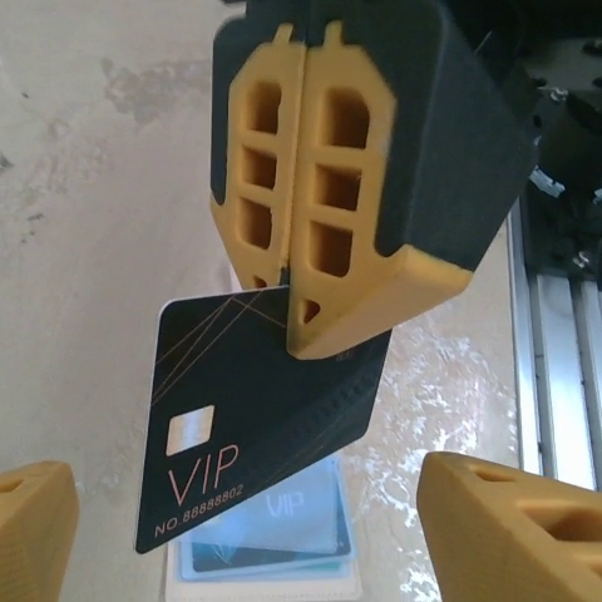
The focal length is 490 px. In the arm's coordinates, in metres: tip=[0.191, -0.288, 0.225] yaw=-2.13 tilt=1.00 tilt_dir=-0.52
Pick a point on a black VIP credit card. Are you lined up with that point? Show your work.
Black VIP credit card: at (256, 415)
Spot straight below the gripper: (247, 496)
Error right in the picture ≈ 0.003 m
Error up in the picture ≈ 0.015 m
Picture right, in the arm's axes = (cos(yaw), sin(yaw)) = (cos(-2.13), sin(-2.13)) = (-0.531, -0.848)
Picture up, in the arm's axes = (-sin(yaw), cos(yaw)) = (0.848, -0.531)
Move = error right × picture right + error up × picture up = 0.003 × (-0.531, -0.848) + 0.015 × (0.848, -0.531) = (0.011, -0.011) m
Target = tip + move = (0.191, -0.288) + (0.011, -0.011) = (0.202, -0.299) m
Distance to move = √(0.011² + (-0.011)²) = 0.016 m
Lined up (within 0.02 m)? 0.016 < 0.02, so yes
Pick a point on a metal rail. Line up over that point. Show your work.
Metal rail: at (582, 364)
Spot straight below the gripper: (247, 496)
Error right in the picture ≈ 0.217 m
Error up in the picture ≈ 0.112 m
Picture right, in the arm's axes = (cos(yaw), sin(yaw)) = (cos(-2.13), sin(-2.13)) = (-0.531, -0.848)
Picture up, in the arm's axes = (-sin(yaw), cos(yaw)) = (0.848, -0.531)
Move = error right × picture right + error up × picture up = 0.217 × (-0.531, -0.848) + 0.112 × (0.848, -0.531) = (-0.020, -0.243) m
Target = tip + move = (0.191, -0.288) + (-0.020, -0.243) = (0.171, -0.531) m
Distance to move = √((-0.020)² + (-0.243)²) = 0.244 m
Lined up before moving (within 0.02 m)? 0.244 ≥ 0.02, so no
